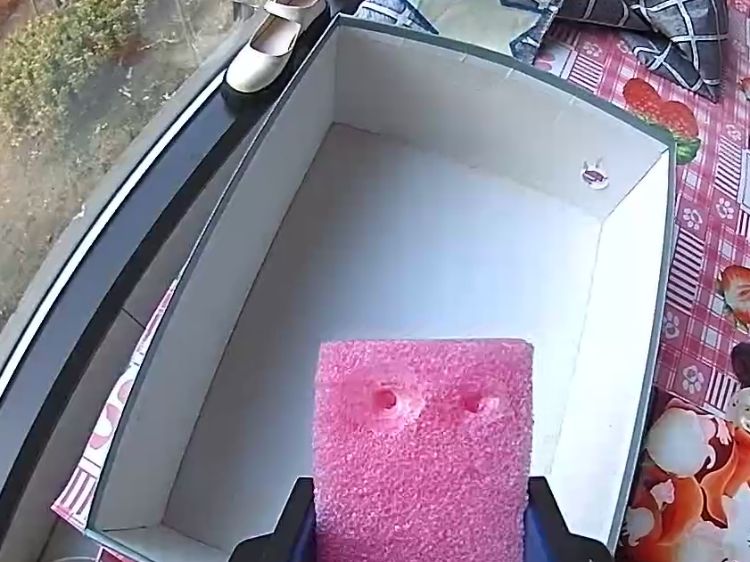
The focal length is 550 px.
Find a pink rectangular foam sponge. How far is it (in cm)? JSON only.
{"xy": [424, 496], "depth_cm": 10.6}
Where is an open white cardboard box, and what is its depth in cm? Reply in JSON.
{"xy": [647, 318], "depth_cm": 24.2}
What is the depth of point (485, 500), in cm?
10.6
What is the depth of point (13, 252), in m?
0.71
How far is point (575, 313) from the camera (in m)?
0.33
